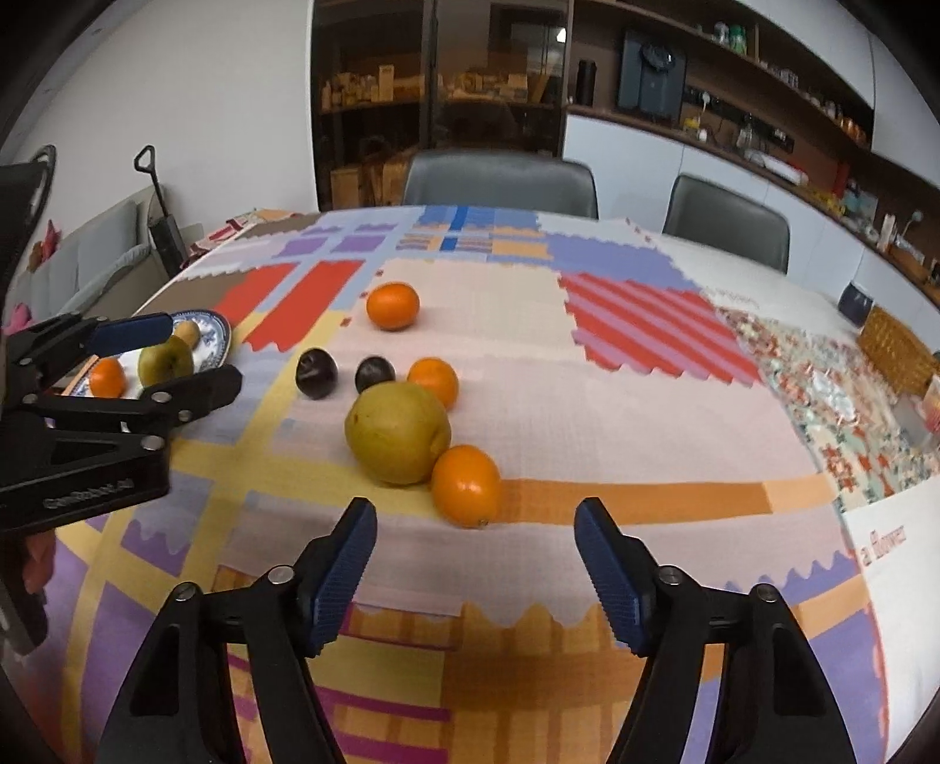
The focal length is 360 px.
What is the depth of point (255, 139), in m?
1.073
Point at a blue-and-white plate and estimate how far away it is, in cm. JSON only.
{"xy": [210, 354], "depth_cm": 23.0}
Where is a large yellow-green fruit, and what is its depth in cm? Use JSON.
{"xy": [396, 425], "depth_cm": 14.8}
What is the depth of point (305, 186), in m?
1.277
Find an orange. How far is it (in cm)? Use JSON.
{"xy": [465, 478], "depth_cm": 14.8}
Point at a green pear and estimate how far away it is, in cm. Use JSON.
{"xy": [177, 362], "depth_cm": 19.0}
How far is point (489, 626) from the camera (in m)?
0.128
